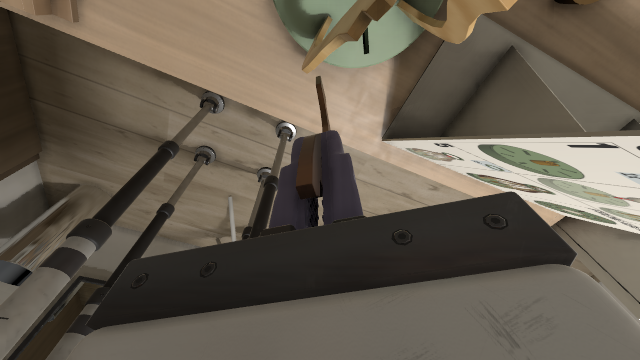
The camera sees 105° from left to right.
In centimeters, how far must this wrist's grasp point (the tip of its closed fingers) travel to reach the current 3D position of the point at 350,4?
20.5

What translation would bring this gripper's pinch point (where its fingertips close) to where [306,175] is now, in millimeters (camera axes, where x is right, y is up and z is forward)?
(-4, -18, -64)

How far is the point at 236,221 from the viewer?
1528 mm

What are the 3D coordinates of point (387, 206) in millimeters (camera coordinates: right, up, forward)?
(398, -156, 1459)

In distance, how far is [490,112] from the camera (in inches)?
12.38

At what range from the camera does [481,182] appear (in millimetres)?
452

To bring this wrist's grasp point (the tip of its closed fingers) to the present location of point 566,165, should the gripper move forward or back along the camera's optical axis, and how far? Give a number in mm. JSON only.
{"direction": "forward", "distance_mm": 47}

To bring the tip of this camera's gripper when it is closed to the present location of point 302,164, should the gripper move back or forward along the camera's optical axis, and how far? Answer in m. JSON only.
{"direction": "back", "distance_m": 0.058}

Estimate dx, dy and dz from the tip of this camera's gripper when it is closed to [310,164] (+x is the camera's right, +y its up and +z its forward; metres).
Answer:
(-0.003, -0.014, -0.059)

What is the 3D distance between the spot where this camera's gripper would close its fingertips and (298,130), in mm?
1045

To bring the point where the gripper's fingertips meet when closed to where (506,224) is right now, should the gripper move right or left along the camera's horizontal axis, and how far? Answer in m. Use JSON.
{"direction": "right", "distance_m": 0.042}

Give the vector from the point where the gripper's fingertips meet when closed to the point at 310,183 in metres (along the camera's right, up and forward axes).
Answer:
(-0.003, -0.021, -0.068)

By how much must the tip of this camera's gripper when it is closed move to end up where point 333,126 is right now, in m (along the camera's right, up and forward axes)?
(0.022, 0.064, 0.234)

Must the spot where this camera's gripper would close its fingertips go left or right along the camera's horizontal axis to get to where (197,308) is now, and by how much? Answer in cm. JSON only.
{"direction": "left", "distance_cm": 2.8}

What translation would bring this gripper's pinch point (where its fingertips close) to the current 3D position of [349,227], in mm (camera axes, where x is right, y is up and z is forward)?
(8, -32, -86)

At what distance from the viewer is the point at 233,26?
1.006 ft

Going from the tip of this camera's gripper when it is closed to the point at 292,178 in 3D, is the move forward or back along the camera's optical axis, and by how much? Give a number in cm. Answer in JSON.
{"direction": "back", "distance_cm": 3.9}

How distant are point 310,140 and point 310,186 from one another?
0.037 meters
